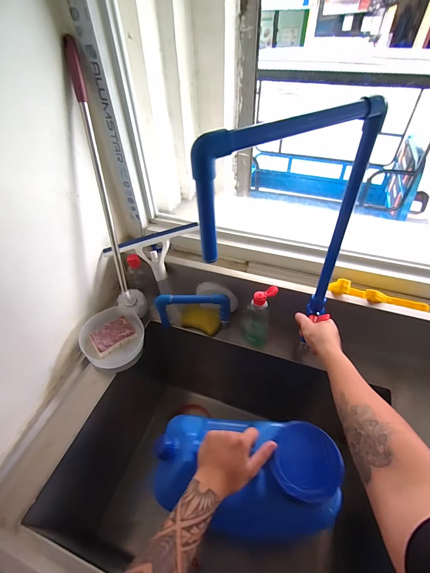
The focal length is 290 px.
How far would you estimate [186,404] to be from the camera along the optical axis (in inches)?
38.65

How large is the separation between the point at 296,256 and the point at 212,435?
443 mm

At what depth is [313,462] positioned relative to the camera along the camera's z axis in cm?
47.2

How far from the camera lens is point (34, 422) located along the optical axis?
58.7 centimetres

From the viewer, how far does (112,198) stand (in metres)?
0.727

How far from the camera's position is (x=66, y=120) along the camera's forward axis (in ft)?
1.792

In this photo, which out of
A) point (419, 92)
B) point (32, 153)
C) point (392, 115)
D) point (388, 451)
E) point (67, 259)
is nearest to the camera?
point (388, 451)

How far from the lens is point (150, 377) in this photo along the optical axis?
942mm

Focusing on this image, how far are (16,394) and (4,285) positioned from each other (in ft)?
0.718

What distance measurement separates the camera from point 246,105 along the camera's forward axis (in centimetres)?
89.0

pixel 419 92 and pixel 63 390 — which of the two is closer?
pixel 63 390

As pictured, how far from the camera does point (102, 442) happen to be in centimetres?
83.0

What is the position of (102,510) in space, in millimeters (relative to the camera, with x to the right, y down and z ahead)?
(-306, 612, 781)

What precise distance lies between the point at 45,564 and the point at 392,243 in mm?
1198

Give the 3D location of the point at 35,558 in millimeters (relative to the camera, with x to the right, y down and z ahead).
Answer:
(-282, 428, 450)

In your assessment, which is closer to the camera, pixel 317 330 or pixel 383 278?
pixel 317 330

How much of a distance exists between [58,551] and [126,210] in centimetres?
70.2

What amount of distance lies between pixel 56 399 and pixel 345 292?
664 millimetres

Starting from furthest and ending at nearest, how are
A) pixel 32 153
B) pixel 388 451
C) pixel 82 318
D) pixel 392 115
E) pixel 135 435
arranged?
pixel 392 115, pixel 135 435, pixel 82 318, pixel 32 153, pixel 388 451

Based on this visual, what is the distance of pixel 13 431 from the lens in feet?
1.814

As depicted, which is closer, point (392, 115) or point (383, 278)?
point (383, 278)

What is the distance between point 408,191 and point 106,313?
1818 mm

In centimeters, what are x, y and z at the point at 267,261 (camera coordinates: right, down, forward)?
(13.3, -6.4, 73.0)
